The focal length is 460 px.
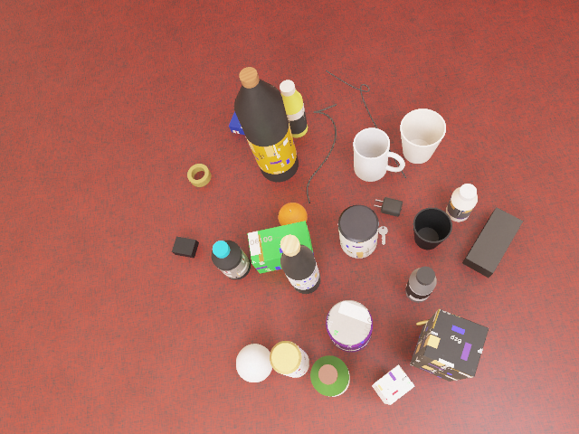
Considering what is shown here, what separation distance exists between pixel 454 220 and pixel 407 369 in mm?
307

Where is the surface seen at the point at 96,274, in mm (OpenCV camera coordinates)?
(-420, 125, 993)

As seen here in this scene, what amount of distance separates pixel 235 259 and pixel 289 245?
0.610ft

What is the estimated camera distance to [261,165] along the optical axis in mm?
953

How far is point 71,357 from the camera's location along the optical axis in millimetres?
933

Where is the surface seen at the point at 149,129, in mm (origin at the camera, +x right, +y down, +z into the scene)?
(-341, -213, 1114)

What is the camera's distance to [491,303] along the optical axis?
0.855 m

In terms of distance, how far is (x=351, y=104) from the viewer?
105.8 centimetres

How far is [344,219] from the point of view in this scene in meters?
0.840

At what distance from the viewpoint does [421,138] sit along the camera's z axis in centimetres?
99.3

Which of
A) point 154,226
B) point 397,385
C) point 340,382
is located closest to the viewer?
point 397,385

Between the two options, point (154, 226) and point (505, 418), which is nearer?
point (505, 418)

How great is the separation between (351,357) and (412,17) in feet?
2.699

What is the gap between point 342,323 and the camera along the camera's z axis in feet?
2.528

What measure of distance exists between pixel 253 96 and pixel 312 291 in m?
0.391

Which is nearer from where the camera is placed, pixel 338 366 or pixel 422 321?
pixel 338 366

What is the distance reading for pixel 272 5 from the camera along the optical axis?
1205mm
